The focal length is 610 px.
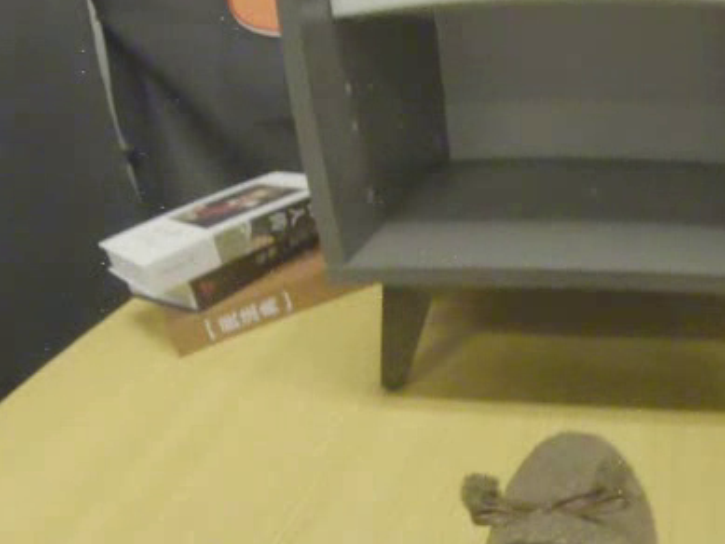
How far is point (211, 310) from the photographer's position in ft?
0.814

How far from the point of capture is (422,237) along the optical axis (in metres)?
0.173

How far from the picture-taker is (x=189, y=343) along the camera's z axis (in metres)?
0.253

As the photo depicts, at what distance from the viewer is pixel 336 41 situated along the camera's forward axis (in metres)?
0.153

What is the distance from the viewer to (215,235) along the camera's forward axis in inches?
9.08

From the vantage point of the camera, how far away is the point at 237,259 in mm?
244

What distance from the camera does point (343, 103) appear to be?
0.159m

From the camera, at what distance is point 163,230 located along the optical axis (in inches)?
9.95

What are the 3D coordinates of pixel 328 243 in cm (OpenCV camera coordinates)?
(-0.9, -0.9, 16.1)

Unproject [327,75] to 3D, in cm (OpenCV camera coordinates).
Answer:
(-1.1, -5.8, 15.0)
